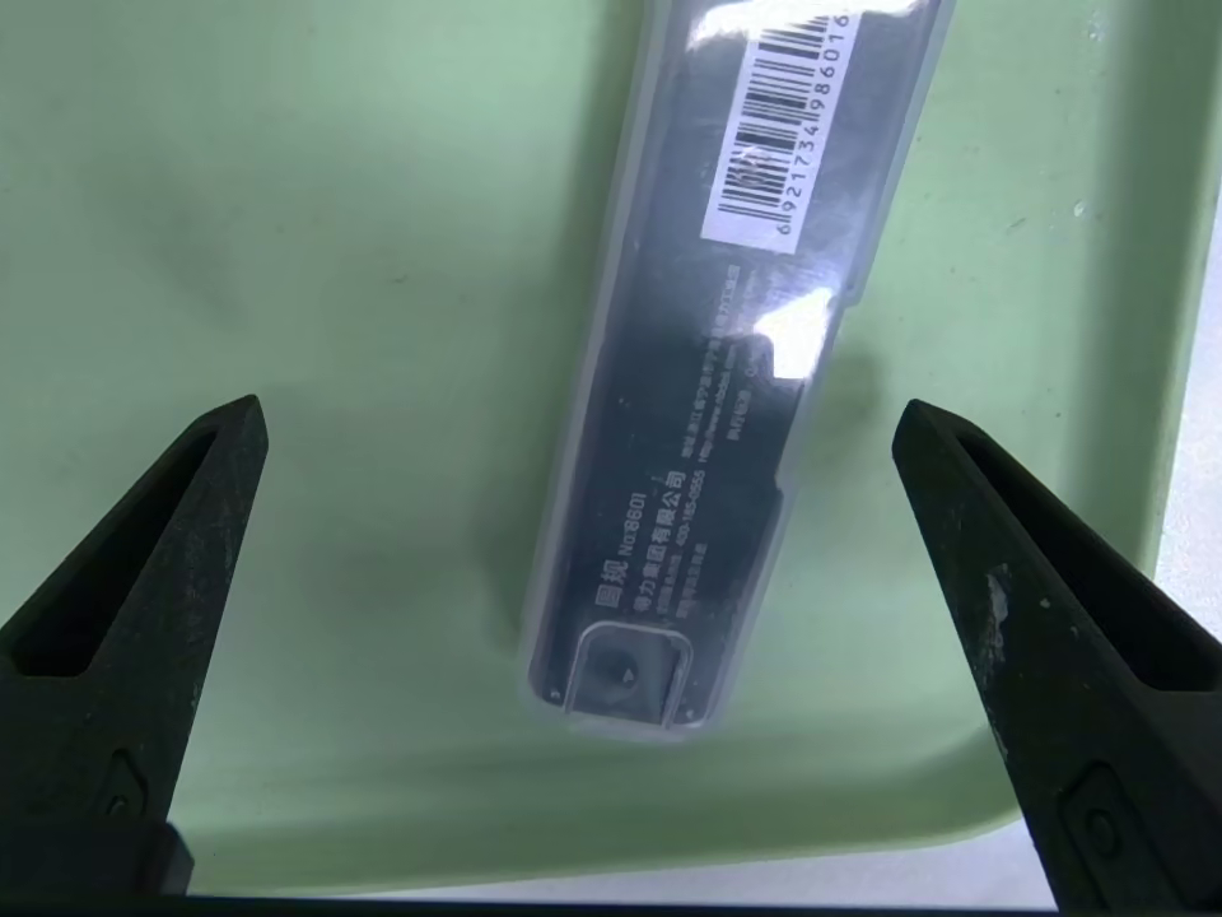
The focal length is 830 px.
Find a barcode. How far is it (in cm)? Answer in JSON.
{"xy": [796, 59], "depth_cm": 10.1}
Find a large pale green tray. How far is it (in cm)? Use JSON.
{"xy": [71, 218], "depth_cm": 12.7}
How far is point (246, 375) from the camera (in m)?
0.135
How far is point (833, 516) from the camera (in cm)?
14.0
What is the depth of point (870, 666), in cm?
15.0
